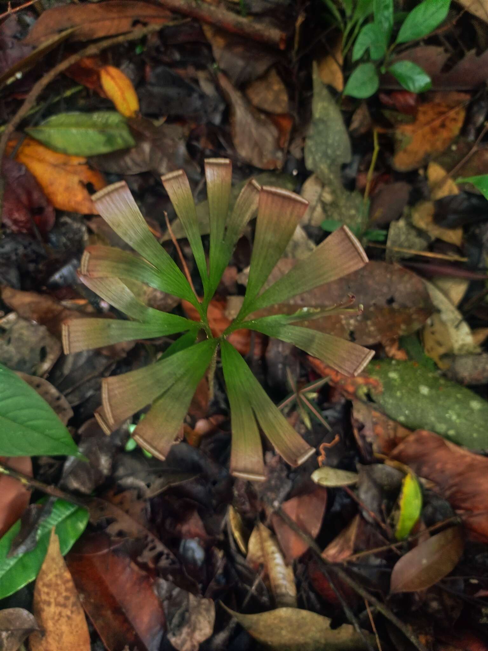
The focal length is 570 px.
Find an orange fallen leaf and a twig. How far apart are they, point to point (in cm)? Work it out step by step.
Orange fallen leaf: at (60, 175), depth ≈ 50.7 cm
Twig: at (419, 252), depth ≈ 53.9 cm
Offset across the image ≈ 33.5 cm
Depth offset = 53.9 - 50.7 = 3.2 cm
Straight-line distance = √(offset across the image² + depth offset²) = √(33.5² + 3.2²) = 33.7 cm
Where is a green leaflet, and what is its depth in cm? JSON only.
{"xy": [84, 133], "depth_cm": 51.2}
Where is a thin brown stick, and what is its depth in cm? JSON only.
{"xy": [179, 254], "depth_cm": 50.5}
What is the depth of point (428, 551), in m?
0.464
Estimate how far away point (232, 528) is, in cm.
46.5
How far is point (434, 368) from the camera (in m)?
0.519
